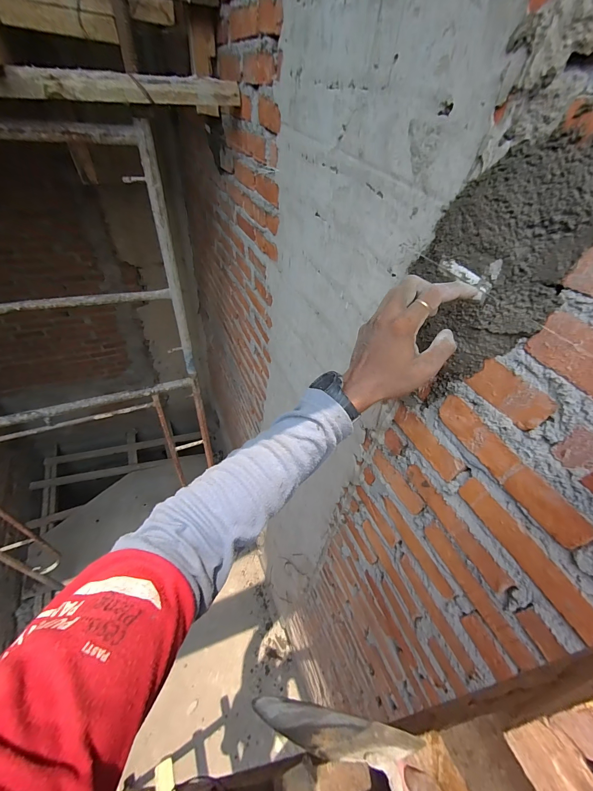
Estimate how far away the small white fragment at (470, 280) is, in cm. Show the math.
Edges: (442, 260), (486, 295)
True size ≈ 6.2 cm
Apparent size = sqrt((486 - 442)^2 + (295 - 260)^2) = 56 px
Focal length ≈ 310 px
Depth = focal length * true size / apparent size = 310 * 6.2 / 56 = 34.3 cm
